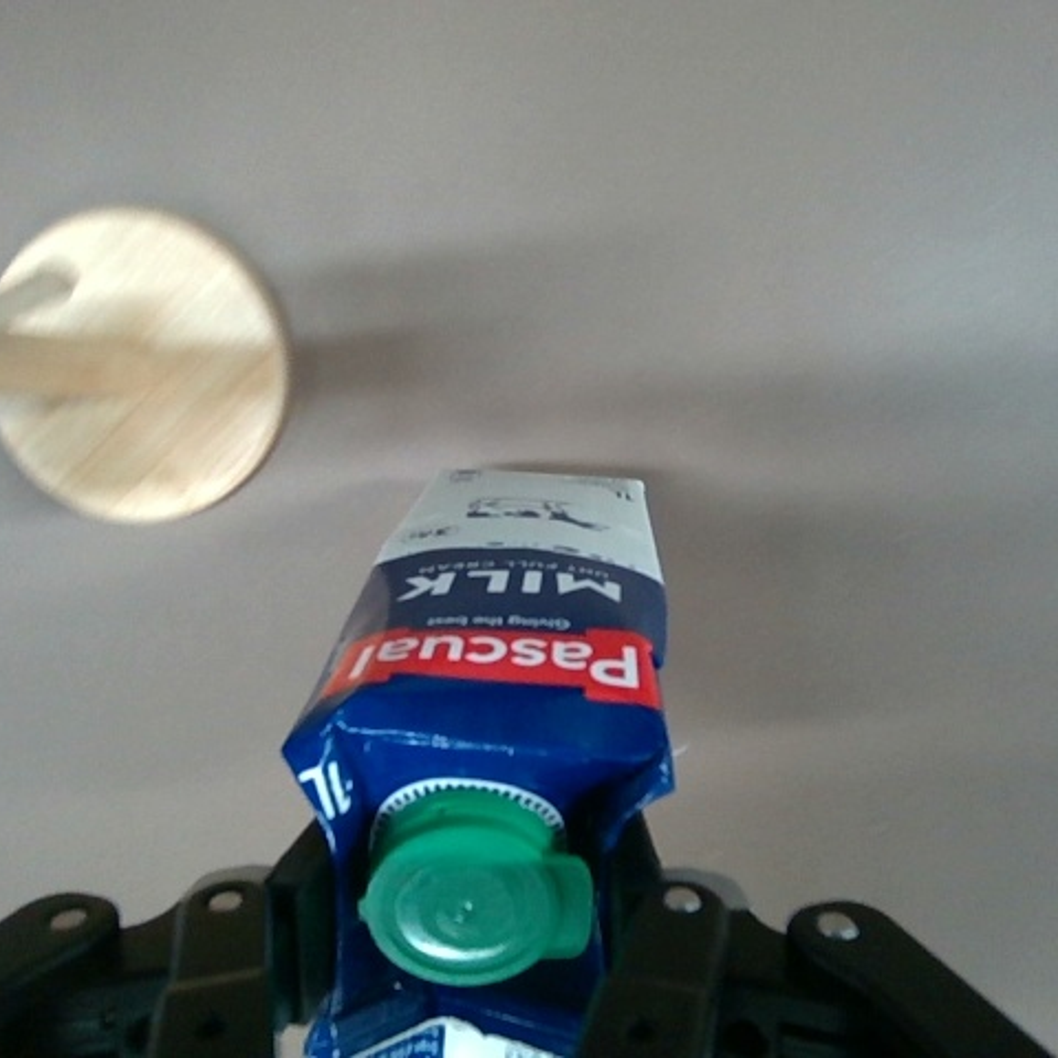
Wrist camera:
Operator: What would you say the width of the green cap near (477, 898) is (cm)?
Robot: The green cap near (477, 898): about 3.4 centimetres.
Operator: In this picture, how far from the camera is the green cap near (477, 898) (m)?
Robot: 0.128 metres or so.
